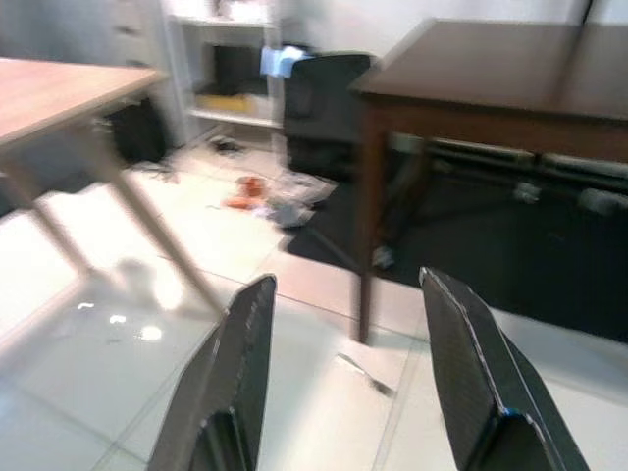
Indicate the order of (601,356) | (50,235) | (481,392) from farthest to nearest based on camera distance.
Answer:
(50,235) > (601,356) > (481,392)

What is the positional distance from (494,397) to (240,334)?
0.048 metres

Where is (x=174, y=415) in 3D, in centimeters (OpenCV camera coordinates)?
(-2.5, 3.2, 6.9)

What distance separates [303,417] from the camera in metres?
0.861

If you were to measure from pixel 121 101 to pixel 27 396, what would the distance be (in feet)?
2.574

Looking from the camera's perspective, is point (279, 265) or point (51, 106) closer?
point (51, 106)

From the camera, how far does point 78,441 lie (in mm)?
878

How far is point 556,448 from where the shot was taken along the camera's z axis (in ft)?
0.205

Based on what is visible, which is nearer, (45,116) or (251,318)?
(251,318)

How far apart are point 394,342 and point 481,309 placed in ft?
3.081

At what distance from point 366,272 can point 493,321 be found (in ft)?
2.590

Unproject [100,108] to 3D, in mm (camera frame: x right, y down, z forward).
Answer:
(-358, -208, 658)

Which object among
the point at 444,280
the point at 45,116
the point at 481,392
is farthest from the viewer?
the point at 45,116

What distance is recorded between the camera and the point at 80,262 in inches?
51.06

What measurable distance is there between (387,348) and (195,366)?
94.6 centimetres

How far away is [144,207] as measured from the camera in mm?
844

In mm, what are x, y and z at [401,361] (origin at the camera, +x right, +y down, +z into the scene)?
(198, 298, 936)

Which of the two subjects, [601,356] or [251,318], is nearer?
[251,318]

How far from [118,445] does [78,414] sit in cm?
15.0

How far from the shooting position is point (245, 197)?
1591mm

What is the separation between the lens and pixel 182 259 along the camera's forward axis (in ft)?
3.058

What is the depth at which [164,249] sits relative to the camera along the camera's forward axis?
0.895m

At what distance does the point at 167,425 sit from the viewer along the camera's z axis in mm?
69
